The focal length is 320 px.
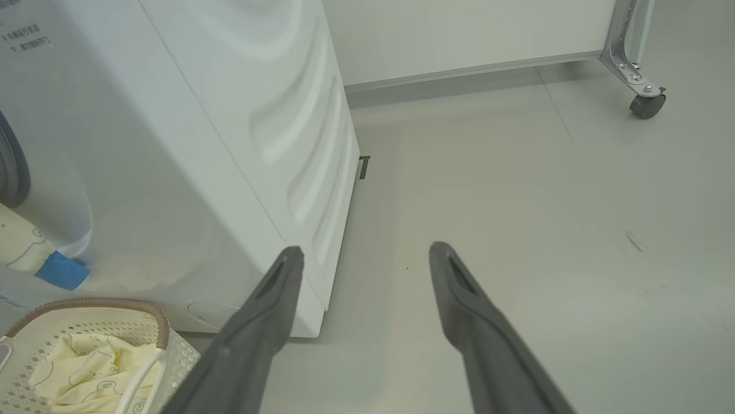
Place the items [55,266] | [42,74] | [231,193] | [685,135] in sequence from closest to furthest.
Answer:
[42,74] → [231,193] → [55,266] → [685,135]

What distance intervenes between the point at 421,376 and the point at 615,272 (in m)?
0.322

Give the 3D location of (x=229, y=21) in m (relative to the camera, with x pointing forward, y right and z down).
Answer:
(0.276, -0.121, -0.163)

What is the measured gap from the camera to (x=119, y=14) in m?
0.178

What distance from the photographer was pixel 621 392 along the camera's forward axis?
35.4cm

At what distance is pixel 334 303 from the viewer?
19.79 inches

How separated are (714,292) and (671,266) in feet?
0.186

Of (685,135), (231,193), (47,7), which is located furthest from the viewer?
(685,135)

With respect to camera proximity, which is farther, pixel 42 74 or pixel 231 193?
pixel 231 193

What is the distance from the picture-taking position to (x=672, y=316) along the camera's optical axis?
39.6 cm

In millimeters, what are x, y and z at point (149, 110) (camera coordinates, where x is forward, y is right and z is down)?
(198, -138, -61)

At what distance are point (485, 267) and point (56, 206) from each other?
54.1 cm

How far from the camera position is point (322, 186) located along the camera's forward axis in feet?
1.568

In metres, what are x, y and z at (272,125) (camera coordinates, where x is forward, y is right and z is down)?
(0.343, -0.103, -0.088)

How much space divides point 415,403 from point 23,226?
0.463 m

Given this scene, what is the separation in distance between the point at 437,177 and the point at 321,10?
0.364 metres

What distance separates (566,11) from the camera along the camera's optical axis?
25.34 inches

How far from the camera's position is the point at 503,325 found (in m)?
0.073

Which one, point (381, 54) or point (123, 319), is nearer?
point (123, 319)

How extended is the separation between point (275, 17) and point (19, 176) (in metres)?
0.297

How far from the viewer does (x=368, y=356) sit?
436mm

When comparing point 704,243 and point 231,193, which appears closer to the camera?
point 231,193

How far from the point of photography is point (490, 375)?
65mm
